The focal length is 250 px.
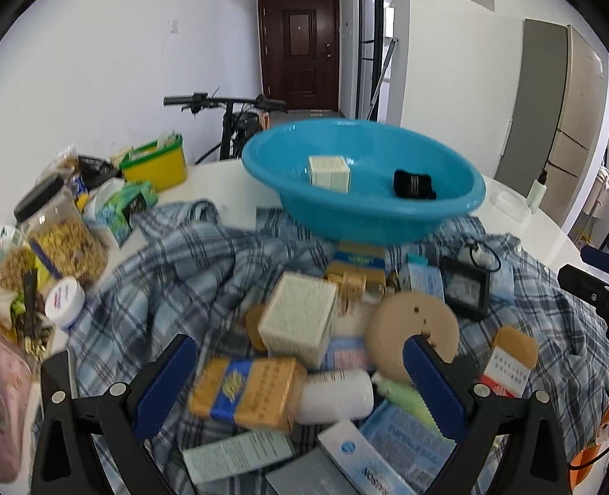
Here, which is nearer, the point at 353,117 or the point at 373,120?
the point at 373,120

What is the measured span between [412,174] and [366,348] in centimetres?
30.9

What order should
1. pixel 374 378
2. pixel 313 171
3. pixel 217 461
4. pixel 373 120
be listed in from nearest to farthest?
pixel 217 461
pixel 374 378
pixel 313 171
pixel 373 120

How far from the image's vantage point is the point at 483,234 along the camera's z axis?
1.081ft

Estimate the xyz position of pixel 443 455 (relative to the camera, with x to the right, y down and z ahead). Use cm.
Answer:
(10.1, 14.4, 10.9)

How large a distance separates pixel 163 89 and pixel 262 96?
1.643 feet

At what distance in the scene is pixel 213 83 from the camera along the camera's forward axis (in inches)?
56.75

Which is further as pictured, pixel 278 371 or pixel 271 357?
pixel 271 357

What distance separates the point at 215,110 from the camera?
154.4 centimetres

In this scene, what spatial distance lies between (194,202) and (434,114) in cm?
164.0

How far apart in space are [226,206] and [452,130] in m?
1.701

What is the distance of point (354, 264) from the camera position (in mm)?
231

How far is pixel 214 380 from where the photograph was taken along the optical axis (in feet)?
0.529

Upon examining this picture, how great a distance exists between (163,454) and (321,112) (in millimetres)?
4333

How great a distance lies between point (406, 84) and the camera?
1198 mm

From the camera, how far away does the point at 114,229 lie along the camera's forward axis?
300 millimetres

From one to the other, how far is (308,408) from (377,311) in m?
0.096

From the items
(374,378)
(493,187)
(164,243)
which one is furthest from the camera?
(493,187)

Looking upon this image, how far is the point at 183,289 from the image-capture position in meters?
0.226

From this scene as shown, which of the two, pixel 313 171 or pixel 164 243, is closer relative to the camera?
pixel 164 243

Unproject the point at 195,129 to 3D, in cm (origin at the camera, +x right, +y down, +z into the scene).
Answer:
(-63.5, -70.8, 125.9)

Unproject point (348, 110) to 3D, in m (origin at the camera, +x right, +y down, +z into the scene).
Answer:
(0.629, -1.963, 3.156)

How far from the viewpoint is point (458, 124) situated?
1.340 meters
